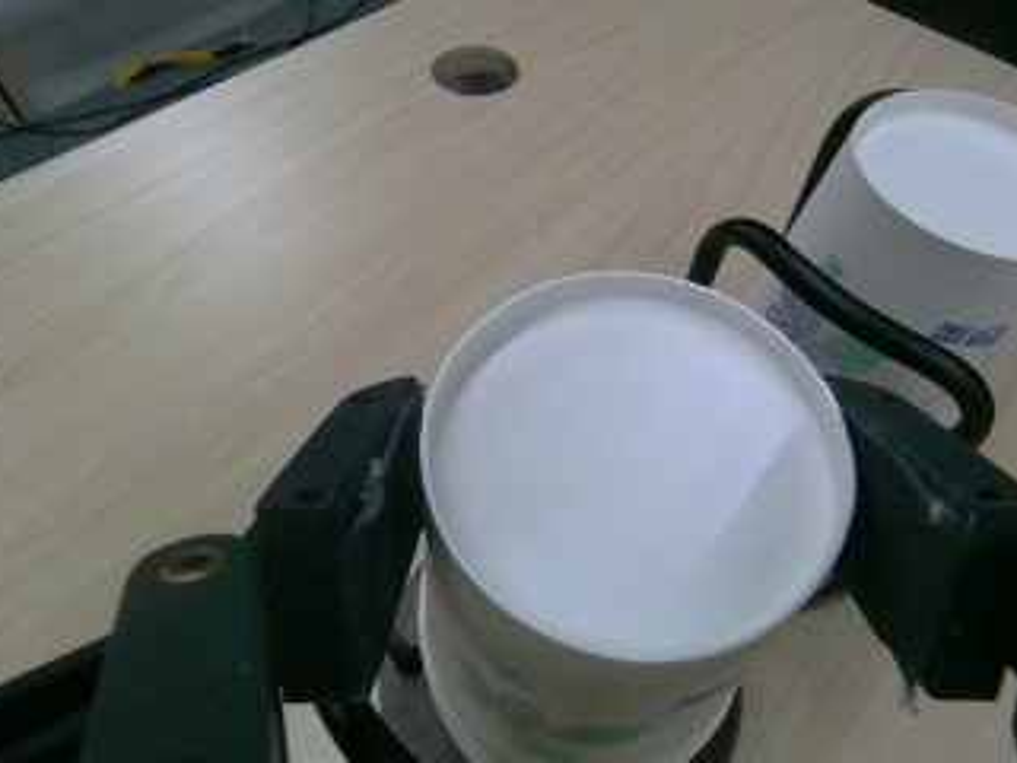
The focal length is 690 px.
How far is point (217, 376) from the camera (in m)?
0.266
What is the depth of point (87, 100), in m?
1.372
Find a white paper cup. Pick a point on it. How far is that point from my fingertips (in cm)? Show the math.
Where the fingertips would meet: at (609, 427), depth ≈ 11.4 cm
White paper cup: at (637, 446), depth ≈ 8.6 cm
Ahead = object depth − fingertip depth = 8.6 − 11.4 = -2.8 cm
Right of the fingertips ≈ 0.1 cm
Down from the fingertips ≈ 0.1 cm
Total distance = √(ahead² + right² + down²) = √((-2.8)² + 0.1² + 0.1²) = 2.8 cm
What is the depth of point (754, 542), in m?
0.079
